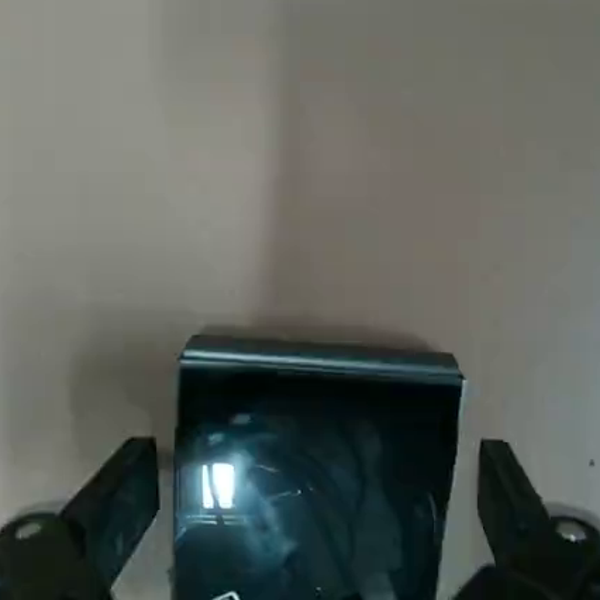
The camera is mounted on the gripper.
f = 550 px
Operator: How far from the tips of my gripper is the small black glossy box at <309, 466>? Measure in mm.
Robot: 24 millimetres
